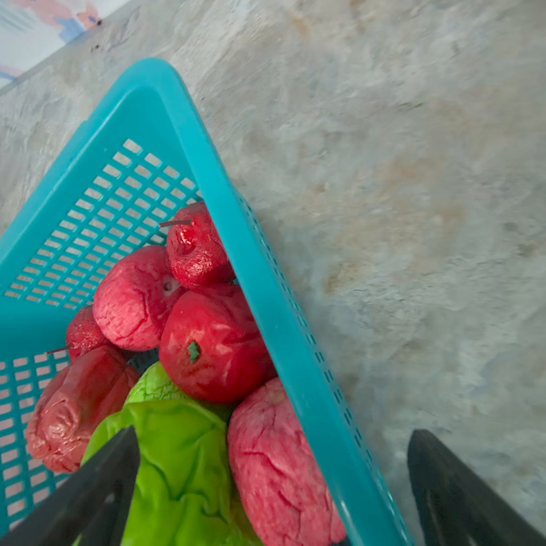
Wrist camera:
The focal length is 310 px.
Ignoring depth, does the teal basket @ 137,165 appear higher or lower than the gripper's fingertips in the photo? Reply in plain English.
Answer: The teal basket @ 137,165 is higher in the photo.
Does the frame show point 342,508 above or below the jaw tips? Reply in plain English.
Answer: In the frame, point 342,508 is below the jaw tips.
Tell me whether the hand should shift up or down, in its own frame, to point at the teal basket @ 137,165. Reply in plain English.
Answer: Go up.
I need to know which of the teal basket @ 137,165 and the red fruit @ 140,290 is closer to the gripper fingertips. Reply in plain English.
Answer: Closest is the red fruit.
